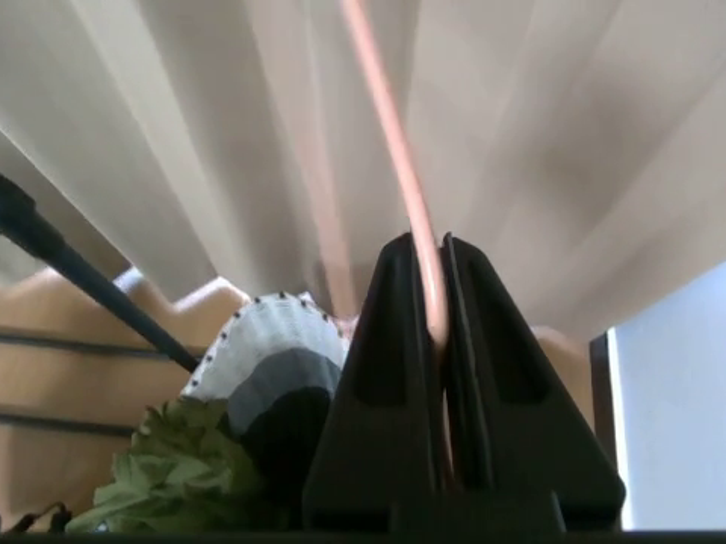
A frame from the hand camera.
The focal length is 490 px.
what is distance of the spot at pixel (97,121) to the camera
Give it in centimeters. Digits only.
63.2

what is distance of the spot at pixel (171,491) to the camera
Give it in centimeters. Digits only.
52.5

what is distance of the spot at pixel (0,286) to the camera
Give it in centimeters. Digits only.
112.0

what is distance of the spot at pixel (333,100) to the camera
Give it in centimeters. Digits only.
50.1

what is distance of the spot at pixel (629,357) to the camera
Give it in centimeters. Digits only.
98.8

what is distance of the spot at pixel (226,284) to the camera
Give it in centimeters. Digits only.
113.3

